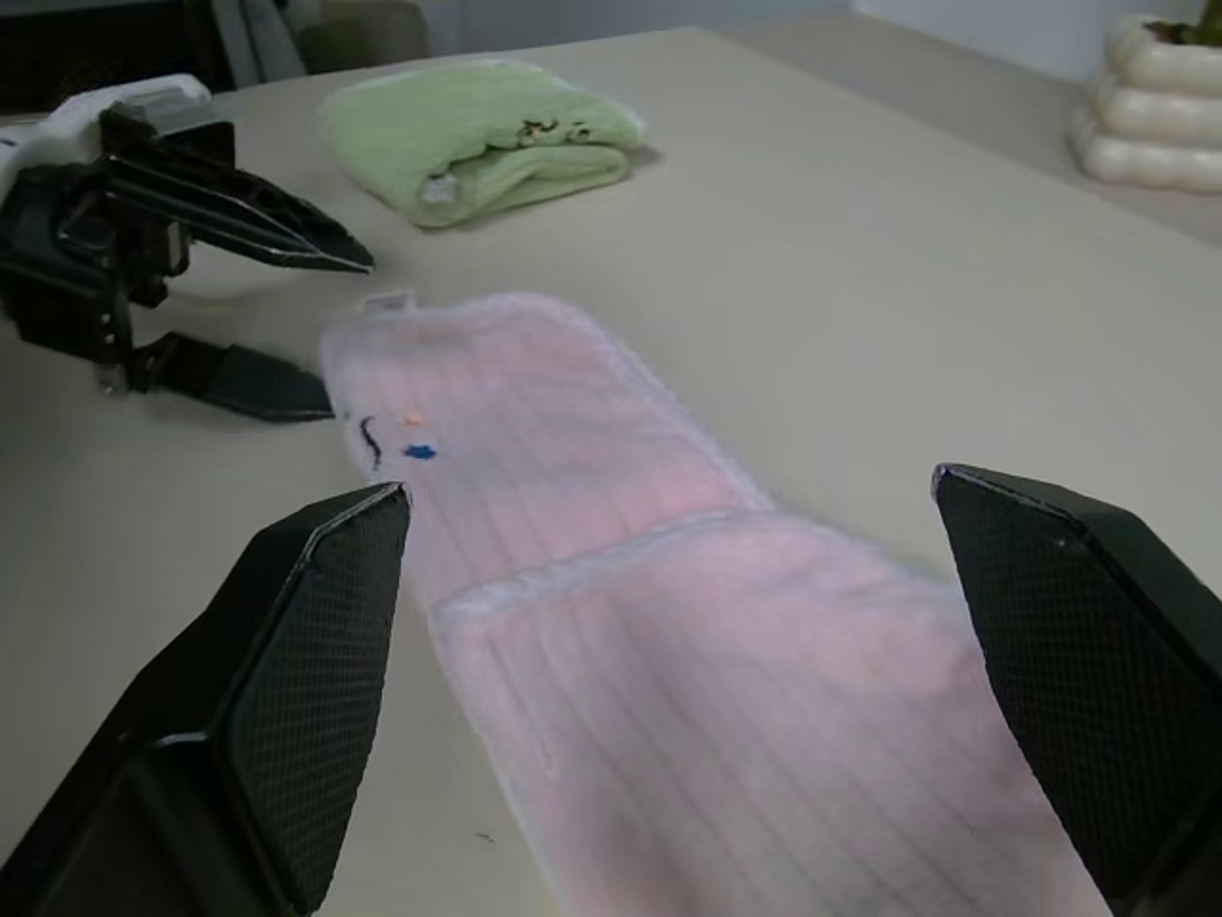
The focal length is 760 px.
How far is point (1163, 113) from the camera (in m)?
0.452
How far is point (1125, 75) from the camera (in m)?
0.448
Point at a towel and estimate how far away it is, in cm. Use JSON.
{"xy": [451, 142], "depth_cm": 40.4}
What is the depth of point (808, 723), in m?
0.200
